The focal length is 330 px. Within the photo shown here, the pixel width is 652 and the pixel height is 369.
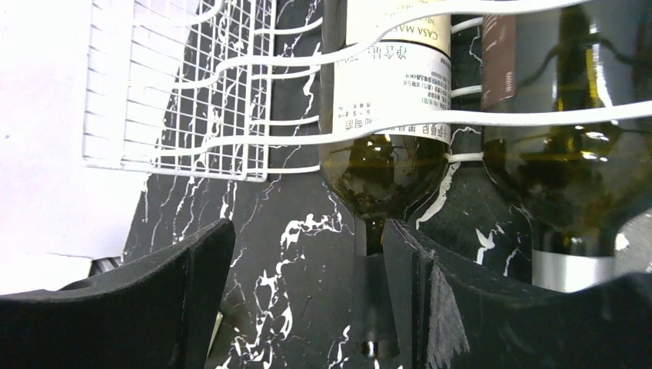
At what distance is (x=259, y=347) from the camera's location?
0.299 meters

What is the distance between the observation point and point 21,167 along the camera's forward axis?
36.0 cm

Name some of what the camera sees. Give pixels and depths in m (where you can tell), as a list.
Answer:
- wine bottle [392, 84]: 0.162 m
- white wire wine rack [177, 77]
- darker green bottle [569, 154]: 0.128 m

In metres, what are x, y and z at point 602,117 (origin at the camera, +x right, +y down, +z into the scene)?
(0.079, -0.020, 0.095)

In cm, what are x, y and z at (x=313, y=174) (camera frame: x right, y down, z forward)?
(-1.1, -1.2, 27.8)

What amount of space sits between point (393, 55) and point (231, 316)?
276 mm

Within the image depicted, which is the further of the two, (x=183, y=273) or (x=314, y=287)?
(x=314, y=287)

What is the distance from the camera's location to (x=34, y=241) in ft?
1.314

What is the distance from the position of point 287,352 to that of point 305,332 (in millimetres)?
28

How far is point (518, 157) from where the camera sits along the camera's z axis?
5.51 inches

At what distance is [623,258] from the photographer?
16.6cm

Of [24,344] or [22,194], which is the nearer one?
[24,344]

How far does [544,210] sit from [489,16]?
0.088m

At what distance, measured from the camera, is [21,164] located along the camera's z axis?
35.9 cm

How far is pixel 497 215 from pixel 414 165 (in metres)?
0.068

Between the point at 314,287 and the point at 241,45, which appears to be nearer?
the point at 314,287

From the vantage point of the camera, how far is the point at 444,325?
7.9 cm

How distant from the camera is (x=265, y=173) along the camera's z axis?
0.305 m
